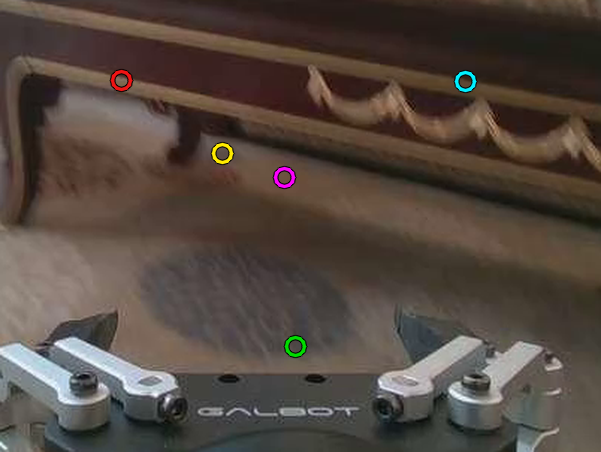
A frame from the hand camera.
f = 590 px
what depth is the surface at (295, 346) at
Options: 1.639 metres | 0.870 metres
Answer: 0.870 metres
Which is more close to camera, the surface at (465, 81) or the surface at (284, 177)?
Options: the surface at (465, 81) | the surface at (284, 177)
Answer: the surface at (465, 81)
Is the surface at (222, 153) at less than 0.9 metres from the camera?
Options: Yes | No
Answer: No
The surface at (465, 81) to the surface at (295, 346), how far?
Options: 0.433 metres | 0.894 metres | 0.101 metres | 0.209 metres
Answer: 0.433 metres
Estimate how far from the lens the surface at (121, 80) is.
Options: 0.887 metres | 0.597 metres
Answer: 0.887 metres
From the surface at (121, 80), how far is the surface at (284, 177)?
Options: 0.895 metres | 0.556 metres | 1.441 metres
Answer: 0.895 metres
